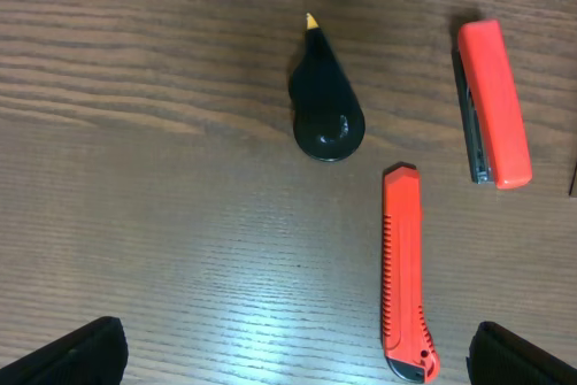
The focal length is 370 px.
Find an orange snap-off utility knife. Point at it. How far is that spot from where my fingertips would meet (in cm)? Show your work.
Where the fingertips would meet: pixel (292, 339), depth ≈ 9.5 cm
Orange snap-off utility knife: pixel (412, 355), depth ≈ 25.4 cm
Ahead = object depth − fingertip depth = 25.4 − 9.5 = 15.9 cm
Right of the fingertips ≈ 8.0 cm
Down from the fingertips ≈ 6.7 cm
Distance = √(ahead² + right² + down²) = √(15.9² + 8.0² + 6.7²) = 19.0 cm
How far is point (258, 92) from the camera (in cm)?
25.8
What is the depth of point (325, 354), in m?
0.270
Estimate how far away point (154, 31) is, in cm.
25.7
